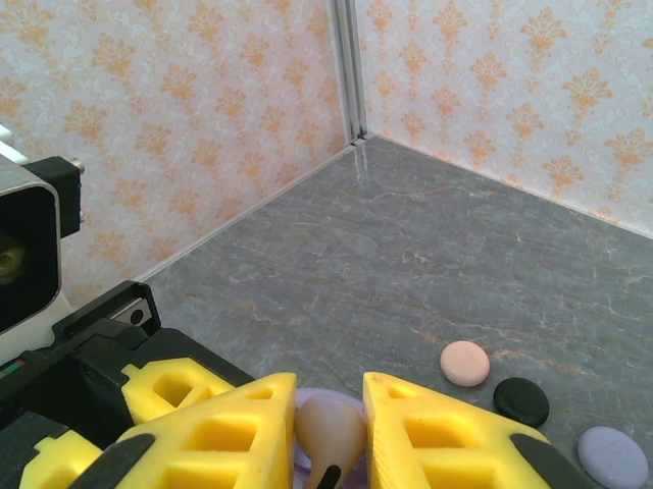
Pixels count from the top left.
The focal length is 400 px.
If you rotated this photo by 180 degrees, would the purple disc at column 610, row 457 be the higher of the two, compared with the pink disc at column 463, row 361? Answer: Yes
Which edge should a side-to-side scan start from, right or left, if the pink disc at column 463, row 361 is meant to come ahead of the purple disc at column 610, row 457? Answer: Left
If the purple disc at column 610, row 457 were nudged slightly leftward in the image, would it get farther sideways from the pink disc at column 463, row 361? Answer: No
Plotting raw top-origin pixel (x, y) centers on a standard y-up chart, which point sits nearer the chart's top, the purple disc at column 610, row 457 or the pink disc at column 463, row 361? Answer: The purple disc
Is the black disc at column 520, row 399 more or less of a hazard to an arm working on the left side of the view than to one on the right? Answer: Less
Laying a cloth over one half of the frame, right or left, which half leaves the black disc at column 520, row 399 uncovered? Answer: Left
